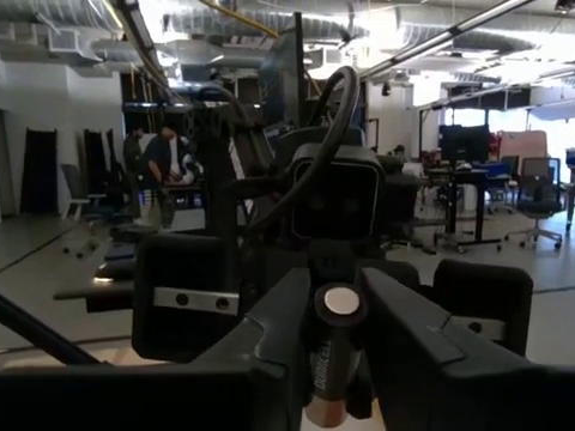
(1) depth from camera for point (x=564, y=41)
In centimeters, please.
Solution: Depth: 473.0 cm.
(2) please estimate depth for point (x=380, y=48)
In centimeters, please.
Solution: I'd say 504.9 cm.
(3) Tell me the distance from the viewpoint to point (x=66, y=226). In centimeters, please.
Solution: I'd estimate 540.3 cm.
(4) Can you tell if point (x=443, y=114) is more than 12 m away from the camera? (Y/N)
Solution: N
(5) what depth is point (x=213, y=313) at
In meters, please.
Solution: Looks like 0.196 m.
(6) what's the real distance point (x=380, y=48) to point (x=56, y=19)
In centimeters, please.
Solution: Looks like 379.6 cm.
